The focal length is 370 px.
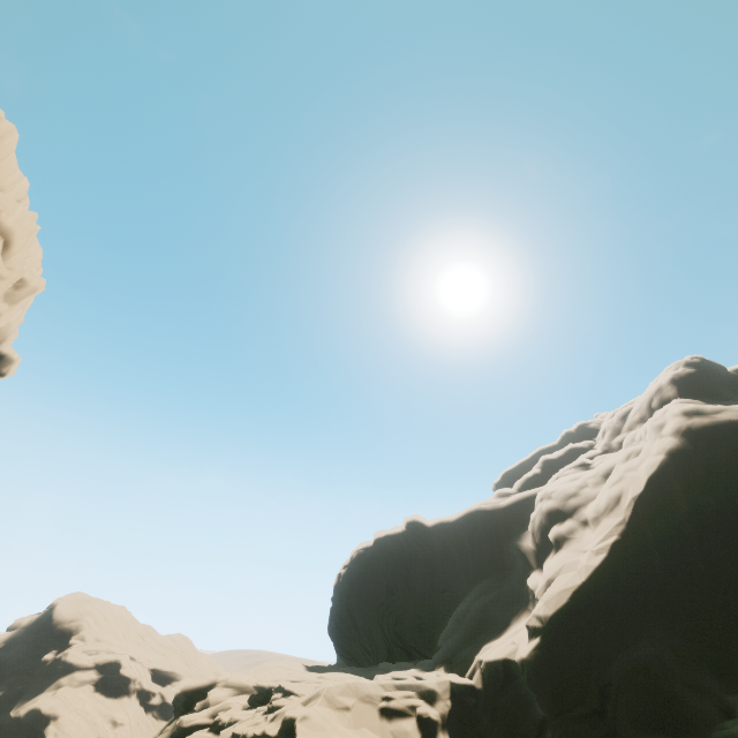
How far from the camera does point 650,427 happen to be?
82.5 feet

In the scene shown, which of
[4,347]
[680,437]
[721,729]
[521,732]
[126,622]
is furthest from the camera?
[126,622]

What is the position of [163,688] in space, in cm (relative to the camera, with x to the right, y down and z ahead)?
(-3587, 5577, 6431)

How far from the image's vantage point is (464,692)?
18906 millimetres

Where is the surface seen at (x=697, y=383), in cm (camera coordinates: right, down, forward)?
(2741, 120, 3083)

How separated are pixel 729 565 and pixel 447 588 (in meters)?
23.0

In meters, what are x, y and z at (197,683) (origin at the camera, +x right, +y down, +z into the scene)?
(-11.91, 21.86, 25.67)

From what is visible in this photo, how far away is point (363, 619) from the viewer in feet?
119

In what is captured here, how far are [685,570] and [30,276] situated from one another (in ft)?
136

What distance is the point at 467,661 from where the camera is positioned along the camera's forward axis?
20.9 m

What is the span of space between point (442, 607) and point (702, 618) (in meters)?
22.5

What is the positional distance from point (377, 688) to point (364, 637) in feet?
74.0

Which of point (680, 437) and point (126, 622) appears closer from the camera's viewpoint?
point (680, 437)

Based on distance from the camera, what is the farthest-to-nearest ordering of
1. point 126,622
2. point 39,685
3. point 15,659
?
point 126,622 → point 15,659 → point 39,685

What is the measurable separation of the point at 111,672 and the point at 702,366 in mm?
92670

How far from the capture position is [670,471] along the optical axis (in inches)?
798

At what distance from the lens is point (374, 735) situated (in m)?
14.8

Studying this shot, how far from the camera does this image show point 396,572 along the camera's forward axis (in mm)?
36562

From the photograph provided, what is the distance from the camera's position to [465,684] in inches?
749

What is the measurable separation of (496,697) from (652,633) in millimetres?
7617

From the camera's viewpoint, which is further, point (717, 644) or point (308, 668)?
point (308, 668)

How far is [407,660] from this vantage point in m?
32.4
